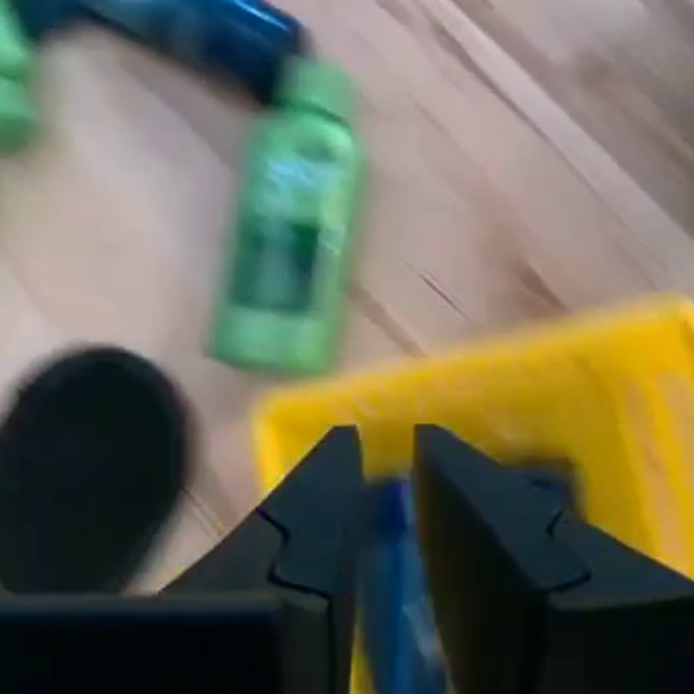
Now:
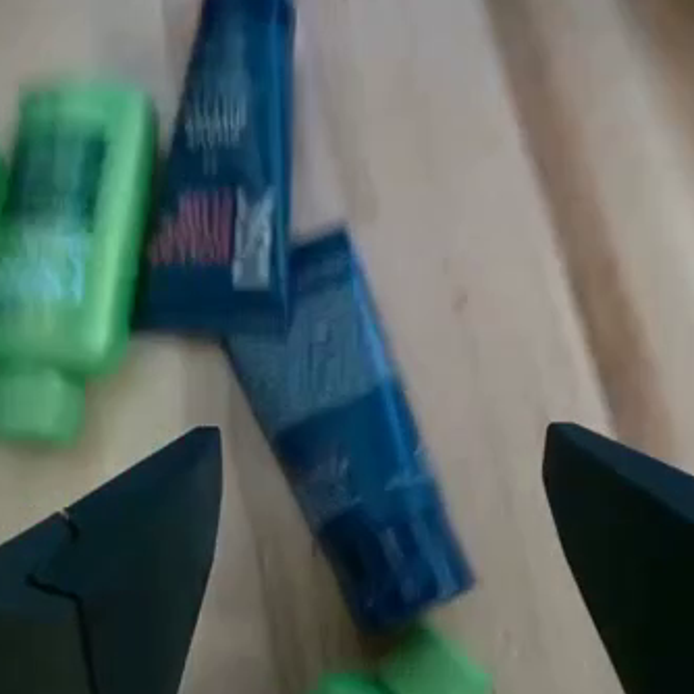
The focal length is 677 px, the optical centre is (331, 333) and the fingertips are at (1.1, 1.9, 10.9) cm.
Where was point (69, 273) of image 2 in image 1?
out of view
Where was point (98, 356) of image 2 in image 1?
[15, 57]
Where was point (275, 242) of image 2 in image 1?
out of view
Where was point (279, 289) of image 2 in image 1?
out of view
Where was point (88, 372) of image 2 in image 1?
[17, 72]
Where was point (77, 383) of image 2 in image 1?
[14, 80]
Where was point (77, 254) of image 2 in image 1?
out of view
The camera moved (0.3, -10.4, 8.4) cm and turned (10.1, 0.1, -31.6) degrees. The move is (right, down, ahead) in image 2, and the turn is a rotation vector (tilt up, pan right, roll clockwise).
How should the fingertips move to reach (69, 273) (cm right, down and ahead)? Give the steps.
Match in image 1: out of view, so can't triangulate
Depth ~ 16.4 cm
Right of the camera = (x - centre x) * depth / focal length = (69 - 331) * 16.4 / 677 = -6.3 cm
Down from the camera = (y - centre y) * depth / focal length = (273 - 333) * 16.4 / 677 = -1.5 cm
From the fingertips = (right, down, depth) - fingertips = (-6.3, -1.5, 16.4) - (1.1, 1.9, 10.9) = (-7.4, -3.4, 5.5) cm
Between the fingers? no
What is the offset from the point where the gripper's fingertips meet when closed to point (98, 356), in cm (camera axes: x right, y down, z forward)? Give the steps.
Match in image 1: (15, 57)
Lens distortion: small
With the camera's turn undone = (15, 57) rotated by (-10.1, -0.1, 31.6) degrees = (183, 69)
Disparity in y = 69 - 356 = -287 px
Pixels from centre = 69 - 333 = -264 px
Depth = (focal length * move down - pixels from centre * move ahead) / disparity = (677 * (-10.4) - (-264) * 8.4) / (-287) = (-7040.8 - (-2217.6)) / (-287) = -4823.2 / (-287) = 16.8 cm
Right of the camera = (x - centre x) * depth / focal length = (98 - 331) * 16.8 / 677 = -5.8 cm
Down from the camera = (y - centre y) * depth / focal length = (356 - 333) * 16.8 / 677 = 0.6 cm
From the fingertips = (right, down, depth) - fingertips = (-5.8, 0.6, 16.8) - (1.1, 1.9, 10.9) = (-6.9, -1.3, 5.9) cm
Between the fingers? no
